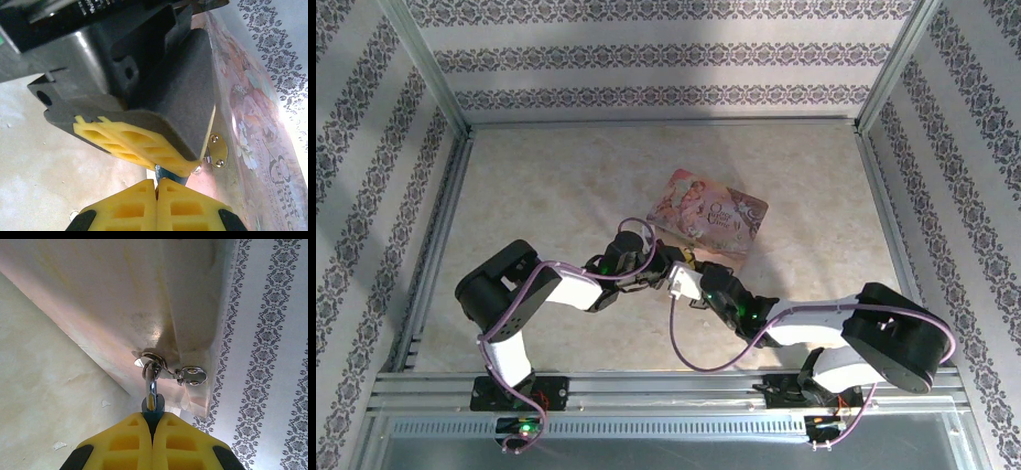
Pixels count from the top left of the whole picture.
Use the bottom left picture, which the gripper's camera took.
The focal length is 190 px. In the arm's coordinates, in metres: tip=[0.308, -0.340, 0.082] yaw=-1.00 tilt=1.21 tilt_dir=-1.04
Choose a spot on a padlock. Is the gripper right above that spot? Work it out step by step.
Padlock: pixel (152, 393)
Going straight down, the gripper lands at: (51, 393)
Offset right in the picture ≈ 0.007 m
Offset up in the picture ≈ 0.013 m
Picture right, in the arm's axes = (cos(yaw), sin(yaw)) = (cos(-1.00), sin(-1.00)) = (0.540, -0.841)
Picture up, in the arm's axes = (-sin(yaw), cos(yaw)) = (0.841, 0.540)
Move = offset right · picture right + offset up · picture up = 0.007 · (0.540, -0.841) + 0.013 · (0.841, 0.540) = (0.015, 0.001) m
Goal = tip + move = (0.308, -0.340) + (0.015, 0.001) = (0.323, -0.339) m
Distance to move = √(0.015² + 0.001²) = 0.015 m
Lined up (within 0.02 m)? 0.015 < 0.02, so yes
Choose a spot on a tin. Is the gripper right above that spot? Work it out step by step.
Tin: pixel (120, 286)
Going straight down, the gripper lands at: (51, 393)
Offset right in the picture ≈ -0.002 m
Offset up in the picture ≈ 0.065 m
Picture right, in the arm's axes = (cos(yaw), sin(yaw)) = (cos(-1.00), sin(-1.00)) = (0.540, -0.841)
Picture up, in the arm's axes = (-sin(yaw), cos(yaw)) = (0.841, 0.540)
Move = offset right · picture right + offset up · picture up = -0.002 · (0.540, -0.841) + 0.065 · (0.841, 0.540) = (0.054, 0.037) m
Goal = tip + move = (0.308, -0.340) + (0.054, 0.037) = (0.362, -0.303) m
Distance to move = √(0.054² + 0.037²) = 0.065 m
Lined up (within 0.02 m)? 0.065 ≥ 0.02, so no
